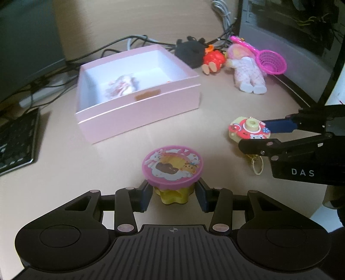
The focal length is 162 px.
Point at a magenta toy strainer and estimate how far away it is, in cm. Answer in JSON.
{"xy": [272, 61], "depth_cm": 31.8}
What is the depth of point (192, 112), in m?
0.278
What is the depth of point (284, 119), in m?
0.164
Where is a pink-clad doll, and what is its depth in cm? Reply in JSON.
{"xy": [248, 71], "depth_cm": 31.1}
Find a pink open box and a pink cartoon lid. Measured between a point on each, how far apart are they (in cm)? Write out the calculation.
Pink open box: pixel (138, 112), depth: about 23.1 cm
Pink cartoon lid: pixel (172, 167), depth: about 12.9 cm
Gap in the image plane: about 8.2 cm
Depth gap = 23.1 - 12.9 = 10.2 cm
Straight-line distance = sqrt(gap in the image plane^2 + depth gap^2) = sqrt(8.2^2 + 10.2^2) = 13.1 cm
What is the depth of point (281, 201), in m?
0.172
